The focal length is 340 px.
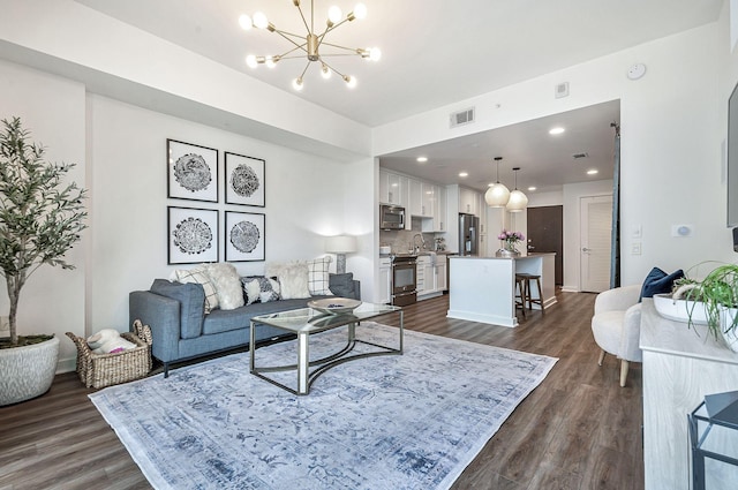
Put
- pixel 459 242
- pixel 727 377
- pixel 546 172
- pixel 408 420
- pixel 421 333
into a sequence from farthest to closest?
pixel 459 242
pixel 546 172
pixel 421 333
pixel 408 420
pixel 727 377

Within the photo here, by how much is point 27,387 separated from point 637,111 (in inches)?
214

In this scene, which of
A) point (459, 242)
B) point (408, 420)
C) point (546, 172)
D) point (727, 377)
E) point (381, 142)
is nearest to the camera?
point (727, 377)

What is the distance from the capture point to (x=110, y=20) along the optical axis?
2775mm

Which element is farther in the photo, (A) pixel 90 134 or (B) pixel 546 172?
(B) pixel 546 172

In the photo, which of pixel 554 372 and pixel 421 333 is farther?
pixel 421 333

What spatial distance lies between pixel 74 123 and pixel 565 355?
498 cm

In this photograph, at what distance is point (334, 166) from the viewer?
5.60 metres

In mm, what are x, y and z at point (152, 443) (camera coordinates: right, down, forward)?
(-1160, 1064, 1817)

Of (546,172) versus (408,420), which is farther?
(546,172)

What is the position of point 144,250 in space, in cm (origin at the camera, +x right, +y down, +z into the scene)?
(-232, 6, 351)

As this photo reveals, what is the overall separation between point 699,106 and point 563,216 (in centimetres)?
551

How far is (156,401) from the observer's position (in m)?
2.29

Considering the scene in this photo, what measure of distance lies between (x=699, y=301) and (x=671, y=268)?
85.2 inches

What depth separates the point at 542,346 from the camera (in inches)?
142

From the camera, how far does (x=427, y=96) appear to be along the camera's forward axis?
4184 millimetres

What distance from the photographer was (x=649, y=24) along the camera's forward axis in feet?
9.39

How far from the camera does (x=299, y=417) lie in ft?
6.87

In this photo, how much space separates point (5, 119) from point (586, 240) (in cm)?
911

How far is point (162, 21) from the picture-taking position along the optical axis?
111 inches

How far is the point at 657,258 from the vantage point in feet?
10.1

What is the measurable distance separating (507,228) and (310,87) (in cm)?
724

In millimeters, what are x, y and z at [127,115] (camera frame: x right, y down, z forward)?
(-2417, -1292, 3391)
